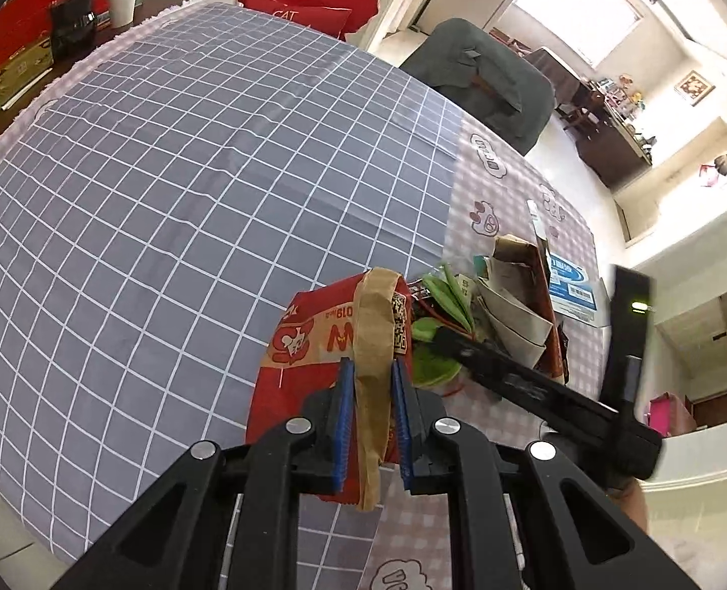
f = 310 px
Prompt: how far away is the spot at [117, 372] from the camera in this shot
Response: 18.1 cm.

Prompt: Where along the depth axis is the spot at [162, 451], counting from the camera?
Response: Roughly 17.5 cm from the viewpoint.

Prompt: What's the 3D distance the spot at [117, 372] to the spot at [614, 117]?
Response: Somewhere around 428.5 cm.

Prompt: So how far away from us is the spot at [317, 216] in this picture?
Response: Looks like 29.4 cm.

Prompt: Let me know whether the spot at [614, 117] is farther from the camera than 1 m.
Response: Yep

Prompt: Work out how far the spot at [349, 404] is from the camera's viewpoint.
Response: Roughly 9.1 cm.

